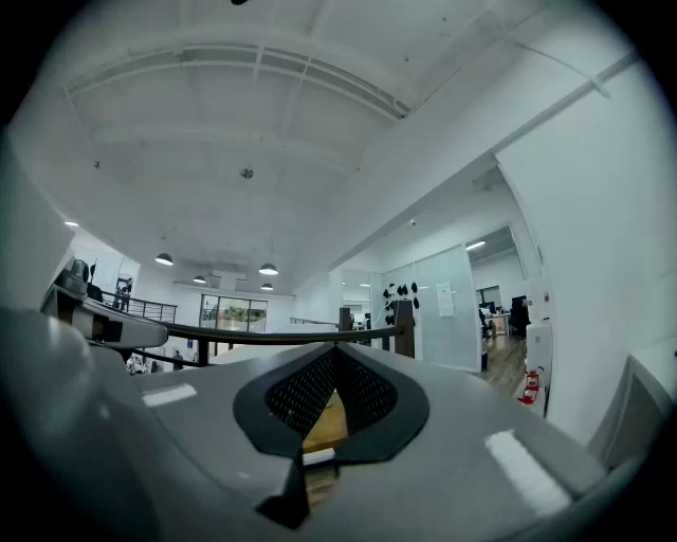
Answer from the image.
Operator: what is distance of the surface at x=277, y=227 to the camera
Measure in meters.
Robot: The depth is 4.08 m.
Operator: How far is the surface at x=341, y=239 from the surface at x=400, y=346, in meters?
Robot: About 1.98 m apart.
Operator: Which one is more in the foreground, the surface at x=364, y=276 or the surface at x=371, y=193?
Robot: That's the surface at x=371, y=193.
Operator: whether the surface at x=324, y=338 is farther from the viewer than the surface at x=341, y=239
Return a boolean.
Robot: False
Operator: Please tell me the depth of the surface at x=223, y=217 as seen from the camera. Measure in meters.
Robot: Somewhere near 3.43 m.
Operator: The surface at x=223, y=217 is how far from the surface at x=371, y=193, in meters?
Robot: 3.64 m
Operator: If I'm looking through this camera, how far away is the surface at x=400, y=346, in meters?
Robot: Roughly 1.42 m.
